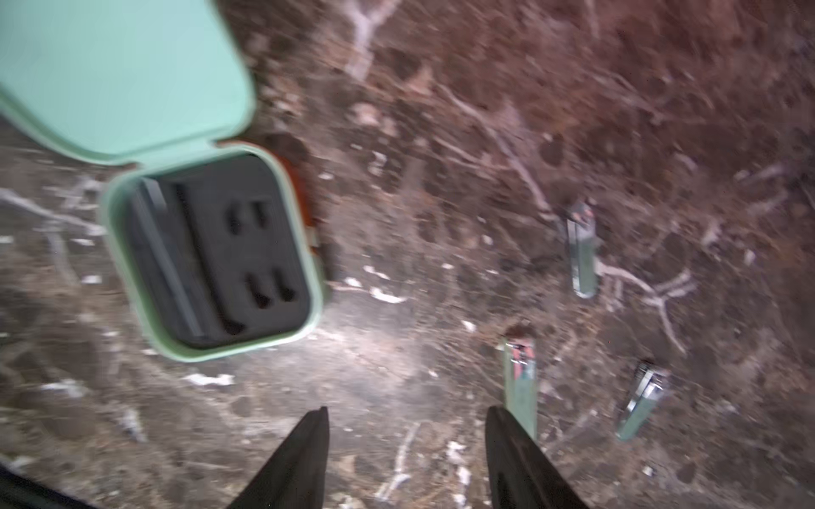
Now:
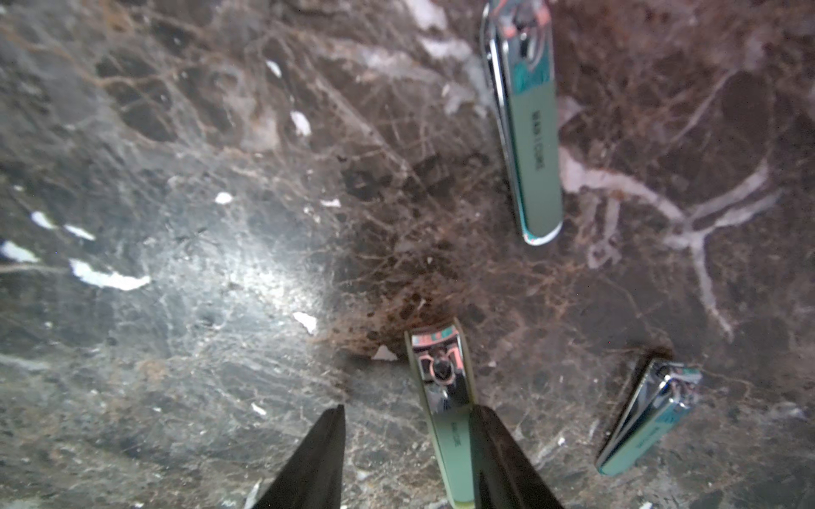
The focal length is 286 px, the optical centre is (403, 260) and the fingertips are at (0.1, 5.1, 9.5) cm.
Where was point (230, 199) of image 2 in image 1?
[450, 267]
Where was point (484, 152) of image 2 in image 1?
[562, 256]
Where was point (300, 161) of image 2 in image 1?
[483, 253]
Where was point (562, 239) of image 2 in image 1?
[595, 296]
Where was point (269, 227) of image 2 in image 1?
[463, 279]
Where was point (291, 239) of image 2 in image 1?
[471, 286]
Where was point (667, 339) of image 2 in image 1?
[651, 354]
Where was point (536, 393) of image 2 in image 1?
[580, 379]
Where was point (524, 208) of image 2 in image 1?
[578, 281]
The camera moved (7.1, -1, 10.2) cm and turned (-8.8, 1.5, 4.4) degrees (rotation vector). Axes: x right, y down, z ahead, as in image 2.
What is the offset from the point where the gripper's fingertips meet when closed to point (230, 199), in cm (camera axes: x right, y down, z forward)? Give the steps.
Same point in image 1: (450, 267)
Lens distortion: small
Corrected for the turn = (450, 267) rotated by (8.8, -1.5, -4.4) degrees = (441, 220)
Disparity in x = 441 - 230 = 211 px
Pixels from centre = 441 - 403 = 38 px
Depth = (focal length · move right - pixels from centre · move ahead) / disparity = (286 · 7.1 - 38 · 10.2) / 211 = (2030.6 - 387.6) / 211 = 1643 / 211 = 7.8 cm
Right of the camera ≈ -4.7 cm
Down from the camera ≈ -1.5 cm
Offset = (right, down, depth) - fingertips = (-4.7, -1.5, 7.8) - (0.1, 5.1, 9.5) = (-4.8, -6.6, -1.7) cm
Would closing now pinch that exact spot? no
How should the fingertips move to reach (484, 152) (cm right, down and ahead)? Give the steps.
Same point in image 1: (562, 256)
Lens distortion: small
Corrected for the turn = (562, 256) rotated by (8.8, -1.5, -4.4) degrees = (553, 200)
Disparity in x = 553 - 484 = 69 px
Pixels from centre = 553 - 403 = 150 px
Depth = (focal length · move right - pixels from centre · move ahead) / disparity = (286 · 7.1 - 150 · 10.2) / 69 = (2030.6 - 1530) / 69 = 500.6 / 69 = 7.3 cm
Right of the camera ≈ 2.1 cm
Down from the camera ≈ -2.5 cm
Offset = (right, down, depth) - fingertips = (2.1, -2.5, 7.3) - (0.1, 5.1, 9.5) = (2.0, -7.6, -2.2) cm
Would closing now pinch that exact spot? no
